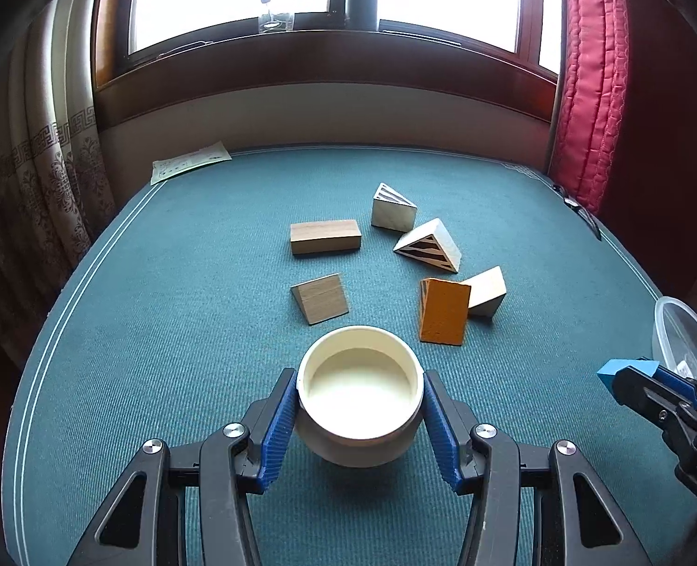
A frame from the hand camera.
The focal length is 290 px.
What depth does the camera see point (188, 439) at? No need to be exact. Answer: 12 cm.
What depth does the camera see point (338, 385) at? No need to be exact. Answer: 12 cm.
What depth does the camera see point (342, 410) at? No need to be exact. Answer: 11 cm.
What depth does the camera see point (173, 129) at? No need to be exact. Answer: 45 cm.
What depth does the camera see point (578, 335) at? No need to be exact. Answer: 18 cm.
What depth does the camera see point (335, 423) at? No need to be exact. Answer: 10 cm.
